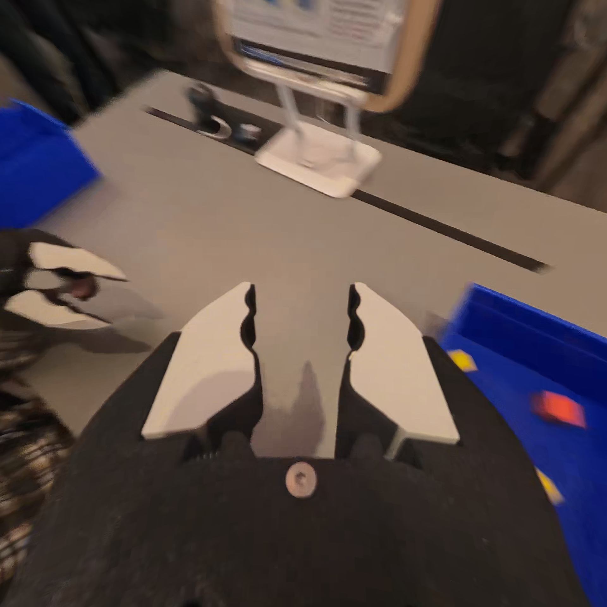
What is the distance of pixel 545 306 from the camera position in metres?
0.378

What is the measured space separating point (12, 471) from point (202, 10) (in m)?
4.304

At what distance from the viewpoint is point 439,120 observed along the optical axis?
3.435 feet

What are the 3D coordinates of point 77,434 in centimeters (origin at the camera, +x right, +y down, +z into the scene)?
(-30.8, 17.9, 34.8)

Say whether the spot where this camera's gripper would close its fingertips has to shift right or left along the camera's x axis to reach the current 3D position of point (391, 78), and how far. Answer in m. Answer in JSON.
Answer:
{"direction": "right", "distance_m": 0.117}

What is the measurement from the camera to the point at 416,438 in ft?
0.199

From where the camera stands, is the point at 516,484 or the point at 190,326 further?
the point at 190,326

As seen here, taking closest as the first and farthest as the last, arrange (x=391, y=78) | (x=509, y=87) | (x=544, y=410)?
(x=544, y=410) → (x=391, y=78) → (x=509, y=87)

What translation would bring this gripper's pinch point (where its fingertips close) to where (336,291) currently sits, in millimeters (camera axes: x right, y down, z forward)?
(54, -11, 271)

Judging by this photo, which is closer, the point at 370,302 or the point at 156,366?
the point at 156,366

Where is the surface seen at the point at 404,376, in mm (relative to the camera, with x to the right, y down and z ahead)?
(30, 22, 76)

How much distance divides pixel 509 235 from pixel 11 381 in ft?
2.754

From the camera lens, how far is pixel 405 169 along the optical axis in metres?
0.520

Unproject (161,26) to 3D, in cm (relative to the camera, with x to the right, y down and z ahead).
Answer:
(-112.1, -218.1, 200.4)

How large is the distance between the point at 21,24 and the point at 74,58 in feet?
0.544

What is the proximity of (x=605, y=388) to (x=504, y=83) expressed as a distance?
3.477 ft

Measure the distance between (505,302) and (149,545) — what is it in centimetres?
34.9

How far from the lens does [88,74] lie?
1.214 m

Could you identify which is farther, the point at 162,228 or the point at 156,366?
the point at 162,228

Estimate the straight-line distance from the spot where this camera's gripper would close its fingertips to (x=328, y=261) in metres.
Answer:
0.306

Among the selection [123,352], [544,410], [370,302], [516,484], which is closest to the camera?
[516,484]

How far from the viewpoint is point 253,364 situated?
7.9 cm

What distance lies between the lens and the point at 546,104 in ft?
4.988

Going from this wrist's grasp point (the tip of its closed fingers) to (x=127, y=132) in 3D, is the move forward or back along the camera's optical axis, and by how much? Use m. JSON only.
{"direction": "forward", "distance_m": 0.499}

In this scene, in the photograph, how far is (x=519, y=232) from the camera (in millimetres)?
436

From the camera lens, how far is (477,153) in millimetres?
1076

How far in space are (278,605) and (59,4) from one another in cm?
163.1
